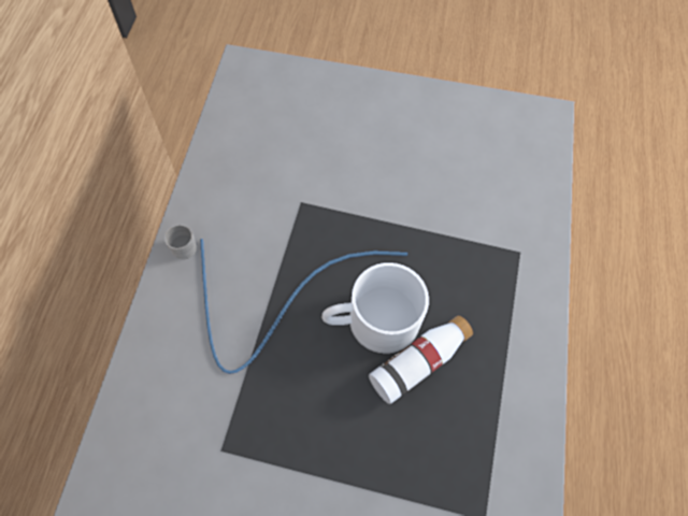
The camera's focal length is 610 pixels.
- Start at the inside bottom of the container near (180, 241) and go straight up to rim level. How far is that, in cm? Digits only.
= 3
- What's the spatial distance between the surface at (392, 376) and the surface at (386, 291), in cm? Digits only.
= 13
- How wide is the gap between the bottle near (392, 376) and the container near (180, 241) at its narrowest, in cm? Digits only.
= 29
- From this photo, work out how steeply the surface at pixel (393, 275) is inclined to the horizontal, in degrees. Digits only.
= 90
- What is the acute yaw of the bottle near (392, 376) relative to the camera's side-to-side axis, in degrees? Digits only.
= 37
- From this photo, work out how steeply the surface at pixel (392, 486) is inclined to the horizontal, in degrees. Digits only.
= 0
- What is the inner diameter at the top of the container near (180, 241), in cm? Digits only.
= 3
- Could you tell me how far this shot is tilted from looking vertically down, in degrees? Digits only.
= 26
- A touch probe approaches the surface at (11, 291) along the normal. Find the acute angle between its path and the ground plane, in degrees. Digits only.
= 0
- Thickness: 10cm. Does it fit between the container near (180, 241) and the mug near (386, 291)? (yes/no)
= yes
